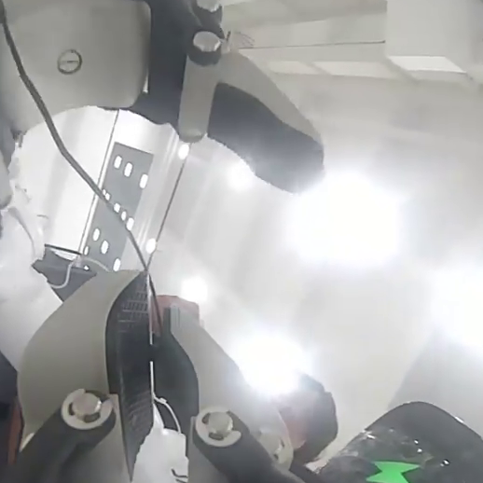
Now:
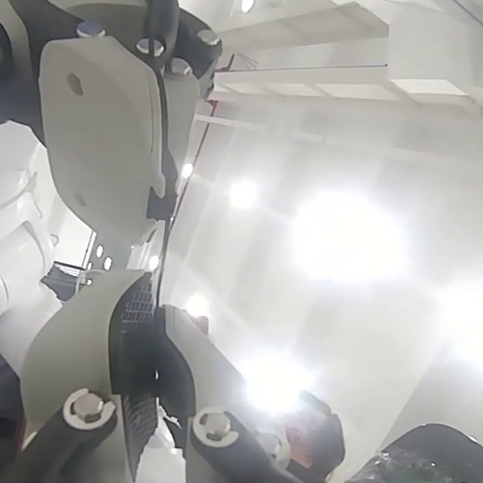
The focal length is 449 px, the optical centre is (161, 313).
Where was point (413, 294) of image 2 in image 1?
[409, 274]
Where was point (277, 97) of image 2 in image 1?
[273, 75]
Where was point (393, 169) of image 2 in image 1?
[391, 148]
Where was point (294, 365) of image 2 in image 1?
[290, 346]
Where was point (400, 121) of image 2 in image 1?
[397, 99]
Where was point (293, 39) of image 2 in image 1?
[289, 16]
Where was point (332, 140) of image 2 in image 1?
[329, 119]
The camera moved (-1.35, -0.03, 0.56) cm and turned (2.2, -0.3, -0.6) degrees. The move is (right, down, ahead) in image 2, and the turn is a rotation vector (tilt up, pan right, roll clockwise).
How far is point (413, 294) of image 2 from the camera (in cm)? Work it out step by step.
Match in image 1: (409, 274)
Lens distortion: small
Without the rotation = (409, 274) rotated by (-2.2, 0.3, 0.6) degrees = (412, 294)
Shift in x = 412 - 413 = -1 px, too small to triangulate
Estimated depth ≈ 516.4 cm
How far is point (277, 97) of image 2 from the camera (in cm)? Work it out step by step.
Match in image 1: (273, 75)
Lens distortion: small
Without the rotation = (273, 75) rotated by (-2.2, 0.3, 0.6) degrees = (276, 98)
Shift in x = 276 - 277 = -1 px, too small to triangulate
Estimated depth ≈ 700.6 cm
